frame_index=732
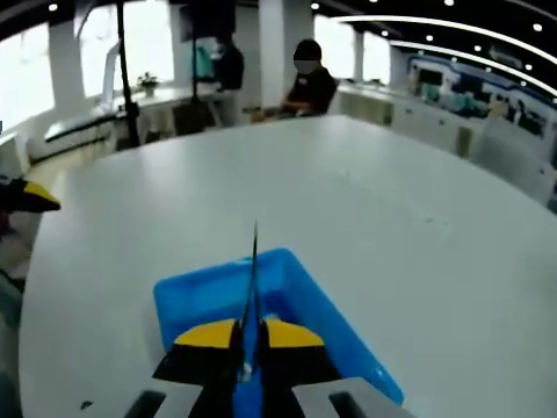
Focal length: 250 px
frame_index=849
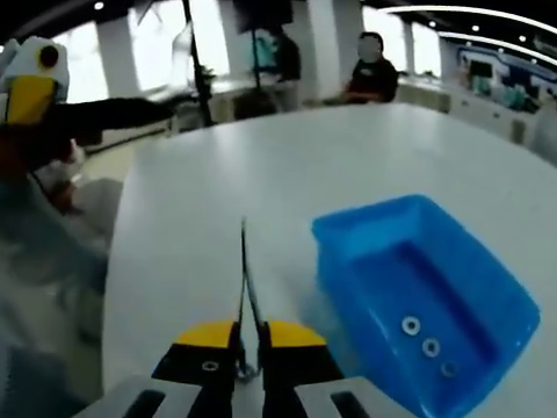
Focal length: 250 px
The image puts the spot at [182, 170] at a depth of 1.4 feet.
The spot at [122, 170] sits 8.3 feet from the camera.
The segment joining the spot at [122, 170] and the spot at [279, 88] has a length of 6.7 feet.
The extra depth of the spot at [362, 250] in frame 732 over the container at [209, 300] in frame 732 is 0.3 feet.
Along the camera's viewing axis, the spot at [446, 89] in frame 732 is 12.5 feet out.
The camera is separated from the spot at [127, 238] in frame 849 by 0.9 feet.
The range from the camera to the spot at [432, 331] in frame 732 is 0.7 feet.
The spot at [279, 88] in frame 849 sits 6.9 feet from the camera.
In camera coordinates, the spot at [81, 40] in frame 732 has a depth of 7.3 feet.
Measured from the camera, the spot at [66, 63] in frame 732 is 7.3 feet away.
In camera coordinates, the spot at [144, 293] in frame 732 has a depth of 0.7 feet.
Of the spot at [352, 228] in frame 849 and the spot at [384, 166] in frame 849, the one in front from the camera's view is the spot at [352, 228] in frame 849.
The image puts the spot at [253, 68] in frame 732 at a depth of 13.5 feet.
